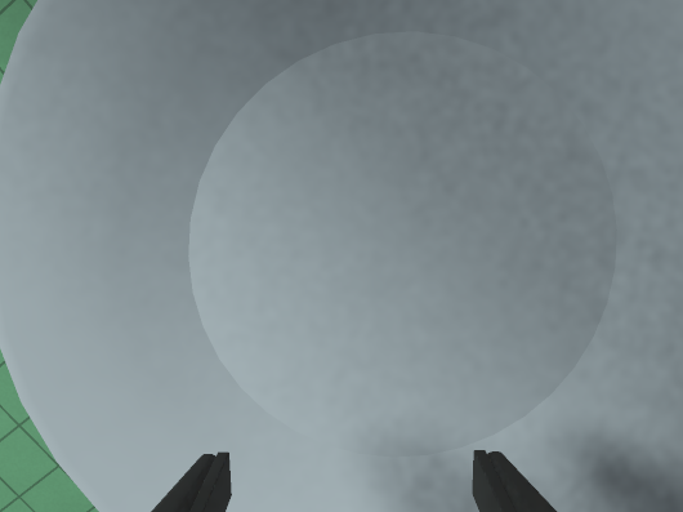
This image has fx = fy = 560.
Estimate how far from the lens the plate @ (402,248) is. (Unit: cm) Answer in a sentence. The distance from the camera to the plate @ (402,248) is 14.6 cm.
What is the Euclidean distance between the spot at (414,357) and the plate @ (402,248)? (Unit: cm) Answer in a sentence. The 3D distance between the spot at (414,357) and the plate @ (402,248) comes to 3.0 cm.
Quick sanity check: the spot at (414,357) more than 9.7 cm out from the camera? yep
How far is the spot at (526,48) from where the picture was taken? (Unit: cm) Answer in a sentence. The estimated depth of the spot at (526,48) from the camera is 13.8 cm.
Guess how far the spot at (404,375) is from the lens. (Unit: cm) Answer in a sentence. The spot at (404,375) sits 15.2 cm from the camera.
